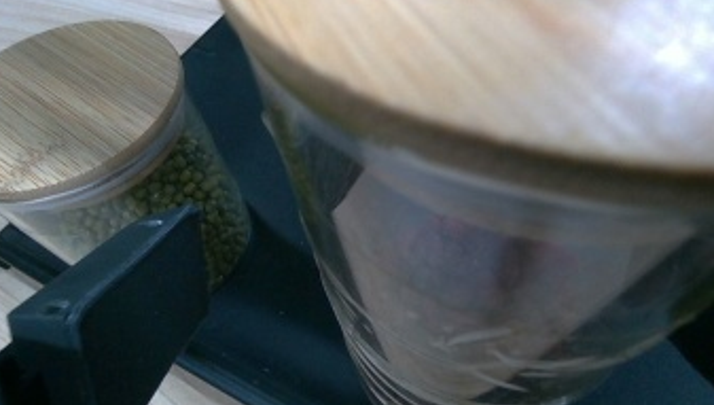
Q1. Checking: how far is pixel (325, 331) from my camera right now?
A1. 178 millimetres

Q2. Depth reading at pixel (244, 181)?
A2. 222 millimetres

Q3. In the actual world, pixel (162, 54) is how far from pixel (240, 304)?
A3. 98 millimetres

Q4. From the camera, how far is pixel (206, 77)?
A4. 263 millimetres

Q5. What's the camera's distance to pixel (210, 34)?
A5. 282 millimetres

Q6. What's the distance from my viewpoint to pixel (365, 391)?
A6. 161 millimetres

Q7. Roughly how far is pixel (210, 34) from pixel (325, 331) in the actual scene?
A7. 199 millimetres

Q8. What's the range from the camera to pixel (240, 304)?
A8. 187 millimetres

